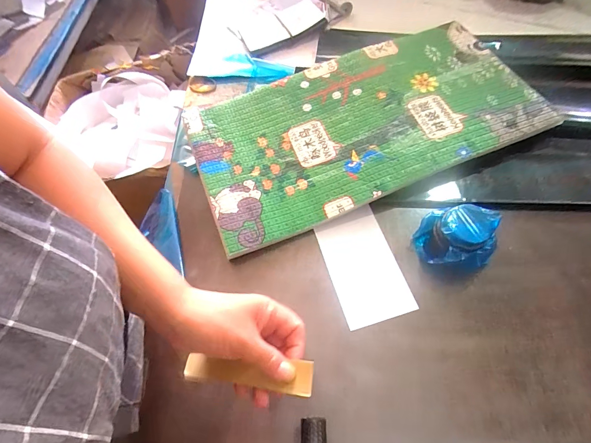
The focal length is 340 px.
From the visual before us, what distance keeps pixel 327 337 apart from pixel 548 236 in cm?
29.6

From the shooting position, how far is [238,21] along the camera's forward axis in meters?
0.939

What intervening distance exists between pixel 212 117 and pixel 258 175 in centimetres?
13.3

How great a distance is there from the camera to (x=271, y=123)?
51.6cm

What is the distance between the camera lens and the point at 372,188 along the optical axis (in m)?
0.443

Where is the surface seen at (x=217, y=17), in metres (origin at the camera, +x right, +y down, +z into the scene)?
(-0.239, -0.628, 1.051)

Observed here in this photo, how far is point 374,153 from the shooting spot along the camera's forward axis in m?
0.468

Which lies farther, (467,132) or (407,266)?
(467,132)

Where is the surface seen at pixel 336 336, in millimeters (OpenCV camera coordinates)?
(45, 125, 371)

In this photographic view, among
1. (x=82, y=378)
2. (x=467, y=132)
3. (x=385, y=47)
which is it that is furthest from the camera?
(x=385, y=47)

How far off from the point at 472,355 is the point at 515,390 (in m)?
0.047

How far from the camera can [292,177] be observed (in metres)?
0.469

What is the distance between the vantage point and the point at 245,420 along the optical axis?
0.342m

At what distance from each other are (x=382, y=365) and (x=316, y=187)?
23.0 centimetres

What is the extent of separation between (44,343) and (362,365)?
0.288 meters

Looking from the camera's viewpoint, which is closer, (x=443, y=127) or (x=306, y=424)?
(x=306, y=424)

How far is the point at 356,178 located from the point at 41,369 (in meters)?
0.377

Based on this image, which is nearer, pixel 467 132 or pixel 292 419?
pixel 292 419

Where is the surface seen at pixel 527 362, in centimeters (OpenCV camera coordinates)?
(23.8, 14.4, 35.0)

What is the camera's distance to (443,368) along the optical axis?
0.350 m

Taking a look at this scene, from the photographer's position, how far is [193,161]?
49.9 centimetres

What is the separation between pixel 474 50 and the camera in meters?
0.534

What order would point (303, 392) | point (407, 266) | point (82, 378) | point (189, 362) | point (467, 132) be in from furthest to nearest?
point (467, 132), point (407, 266), point (189, 362), point (303, 392), point (82, 378)
